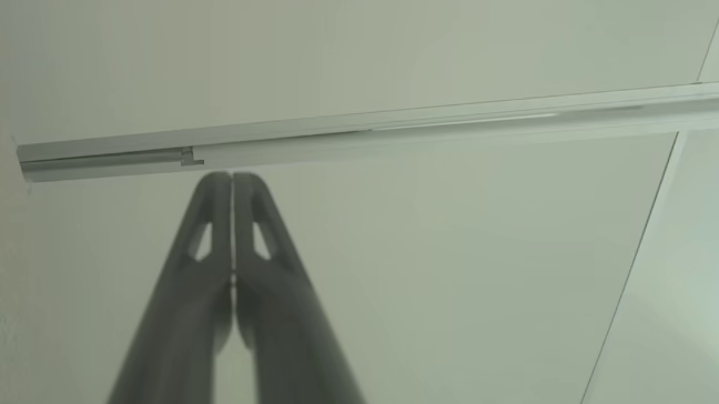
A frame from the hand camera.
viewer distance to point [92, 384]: 941 mm
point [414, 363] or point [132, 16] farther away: point [414, 363]
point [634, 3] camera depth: 712 mm
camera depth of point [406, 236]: 894 mm
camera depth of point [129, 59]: 629 mm
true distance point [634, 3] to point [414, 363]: 684 mm
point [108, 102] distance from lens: 660 mm
